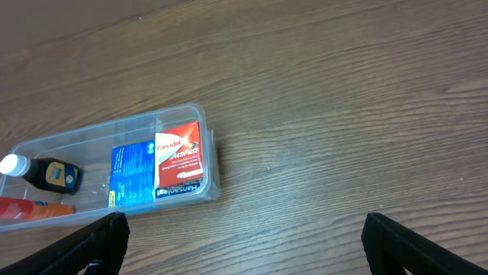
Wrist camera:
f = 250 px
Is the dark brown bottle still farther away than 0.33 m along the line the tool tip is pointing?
no

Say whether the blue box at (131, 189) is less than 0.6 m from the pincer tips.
yes

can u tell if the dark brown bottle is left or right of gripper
left

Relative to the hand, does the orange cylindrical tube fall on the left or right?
left

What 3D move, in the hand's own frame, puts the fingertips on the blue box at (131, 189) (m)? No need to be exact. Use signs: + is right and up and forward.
(-0.18, -0.17, 0.25)

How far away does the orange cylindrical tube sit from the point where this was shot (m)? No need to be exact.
0.34

